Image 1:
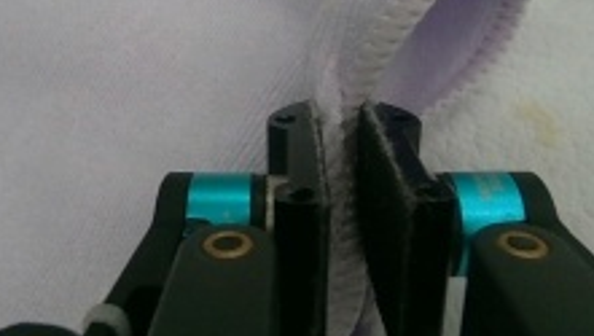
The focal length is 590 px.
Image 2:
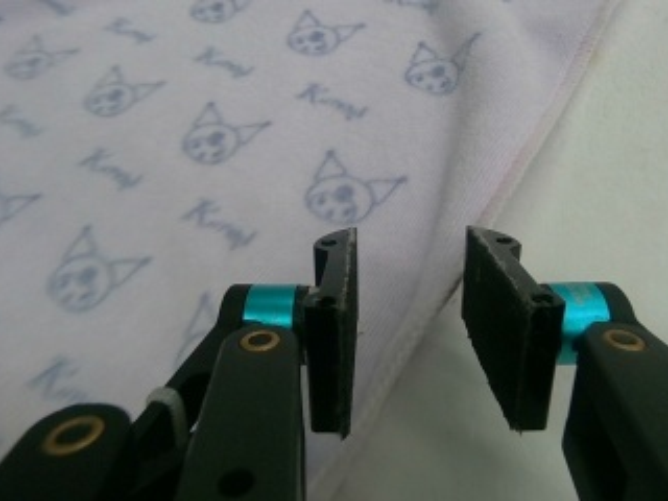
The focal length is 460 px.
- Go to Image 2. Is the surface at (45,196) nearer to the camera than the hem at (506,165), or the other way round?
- The hem at (506,165) is closest.
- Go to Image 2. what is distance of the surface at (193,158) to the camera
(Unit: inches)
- That's 6.8 in.
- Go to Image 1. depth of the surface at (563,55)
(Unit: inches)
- Close to 4.7 in.
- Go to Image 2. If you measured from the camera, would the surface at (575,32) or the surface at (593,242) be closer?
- Pretty sure it's the surface at (593,242).
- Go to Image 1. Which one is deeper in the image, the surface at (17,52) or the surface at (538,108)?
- The surface at (17,52).
